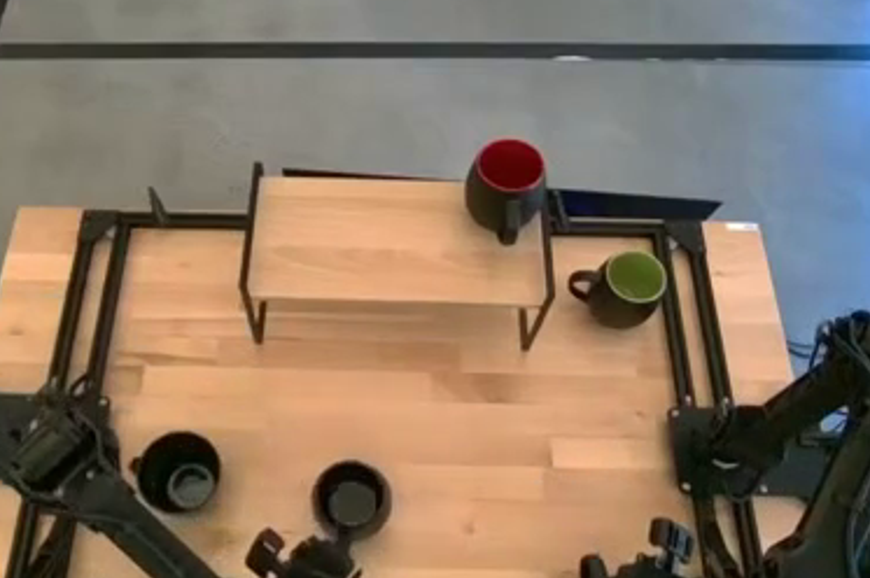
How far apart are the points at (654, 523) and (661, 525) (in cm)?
0.9
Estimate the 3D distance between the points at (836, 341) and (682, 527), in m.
0.241
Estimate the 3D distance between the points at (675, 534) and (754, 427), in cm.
19.5
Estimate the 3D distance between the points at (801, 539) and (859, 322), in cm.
21.8
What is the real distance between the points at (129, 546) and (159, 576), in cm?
3.8
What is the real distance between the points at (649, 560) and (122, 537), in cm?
53.0
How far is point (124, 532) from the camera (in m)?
0.647
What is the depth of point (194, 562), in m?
0.665
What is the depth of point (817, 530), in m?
0.617
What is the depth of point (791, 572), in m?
0.611
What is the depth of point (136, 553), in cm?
64.9
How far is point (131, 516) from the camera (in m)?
0.651
